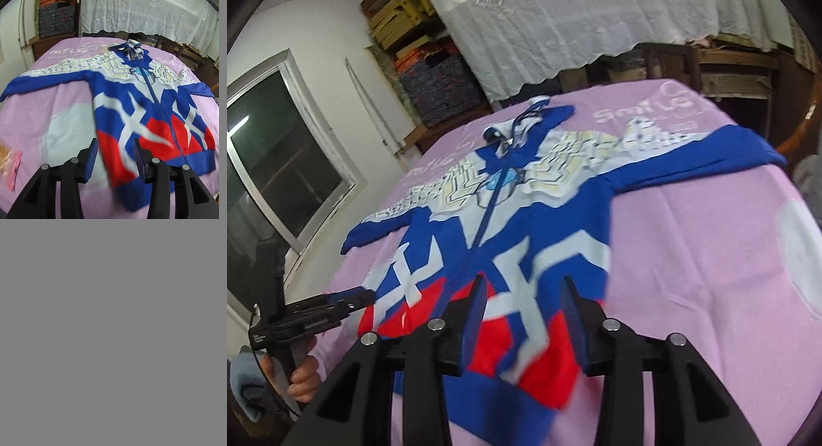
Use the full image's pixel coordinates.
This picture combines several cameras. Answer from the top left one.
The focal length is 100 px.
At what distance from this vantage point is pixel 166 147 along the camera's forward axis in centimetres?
15.4

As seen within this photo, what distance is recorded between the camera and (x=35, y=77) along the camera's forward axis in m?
0.243

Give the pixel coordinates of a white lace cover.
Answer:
(148, 15)

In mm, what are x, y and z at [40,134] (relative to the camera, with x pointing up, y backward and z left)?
(-43, -156, 127)

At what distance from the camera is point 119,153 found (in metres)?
0.145

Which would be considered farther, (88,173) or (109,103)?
(109,103)

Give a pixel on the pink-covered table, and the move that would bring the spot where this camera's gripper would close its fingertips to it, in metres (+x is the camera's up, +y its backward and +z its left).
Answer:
(36, 114), offset (0.032, -0.052, 0.163)

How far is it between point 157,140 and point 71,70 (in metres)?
0.290

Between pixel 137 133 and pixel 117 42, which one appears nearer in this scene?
pixel 137 133

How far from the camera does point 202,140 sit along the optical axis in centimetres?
16.4

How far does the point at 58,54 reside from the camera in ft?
1.211

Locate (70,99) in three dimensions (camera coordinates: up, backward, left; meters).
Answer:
(0.021, -0.215, 0.084)

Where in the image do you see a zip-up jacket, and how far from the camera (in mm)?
(132,94), 237 mm

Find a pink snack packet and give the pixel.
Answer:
(4, 164)

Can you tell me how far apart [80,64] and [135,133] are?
0.891 feet

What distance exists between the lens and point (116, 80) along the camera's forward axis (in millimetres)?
263

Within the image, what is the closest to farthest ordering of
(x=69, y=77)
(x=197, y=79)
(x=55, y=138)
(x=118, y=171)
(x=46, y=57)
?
(x=118, y=171)
(x=55, y=138)
(x=69, y=77)
(x=46, y=57)
(x=197, y=79)

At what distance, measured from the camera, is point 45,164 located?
0.212ft

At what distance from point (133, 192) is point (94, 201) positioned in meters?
0.056

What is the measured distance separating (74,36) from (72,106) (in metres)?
1.156

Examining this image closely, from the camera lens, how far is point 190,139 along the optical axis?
16.8 centimetres
